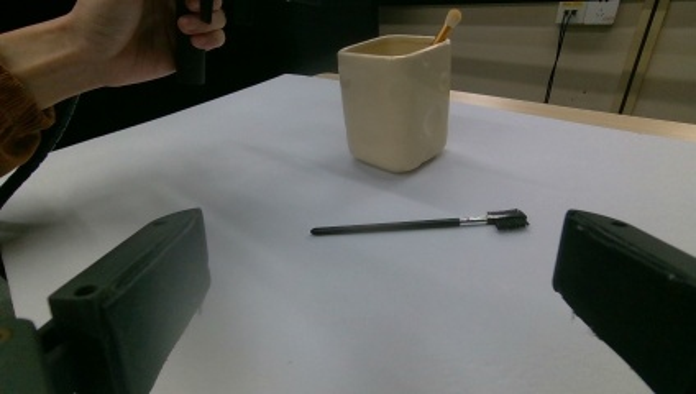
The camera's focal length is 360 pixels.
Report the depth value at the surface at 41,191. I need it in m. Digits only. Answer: 0.393
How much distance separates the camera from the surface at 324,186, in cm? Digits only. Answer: 33.9
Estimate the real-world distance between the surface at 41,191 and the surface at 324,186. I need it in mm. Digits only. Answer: 322
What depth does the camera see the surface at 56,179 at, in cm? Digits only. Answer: 41.6
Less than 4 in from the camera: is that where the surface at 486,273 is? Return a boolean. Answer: false
